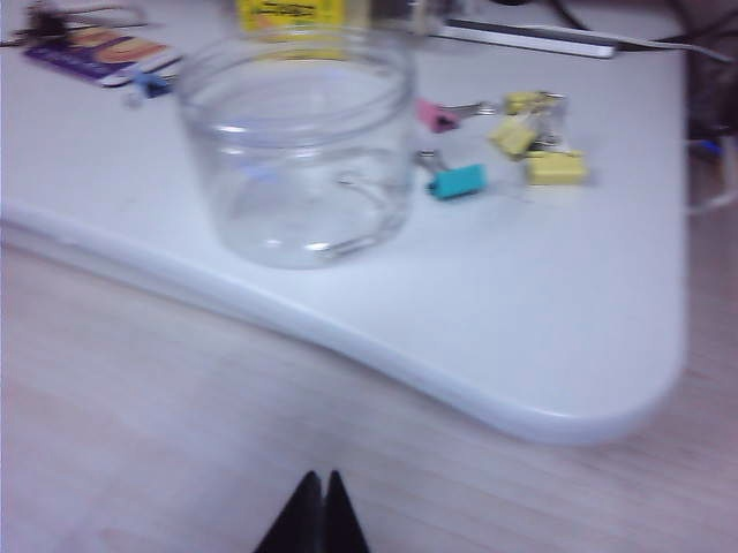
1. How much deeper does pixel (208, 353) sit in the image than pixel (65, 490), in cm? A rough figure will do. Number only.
5
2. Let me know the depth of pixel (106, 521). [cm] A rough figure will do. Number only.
21
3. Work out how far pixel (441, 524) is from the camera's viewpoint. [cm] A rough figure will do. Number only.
20
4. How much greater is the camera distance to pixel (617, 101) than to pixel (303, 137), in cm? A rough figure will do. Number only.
14
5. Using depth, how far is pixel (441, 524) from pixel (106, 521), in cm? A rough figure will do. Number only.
13
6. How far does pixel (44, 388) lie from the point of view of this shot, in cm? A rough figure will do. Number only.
25
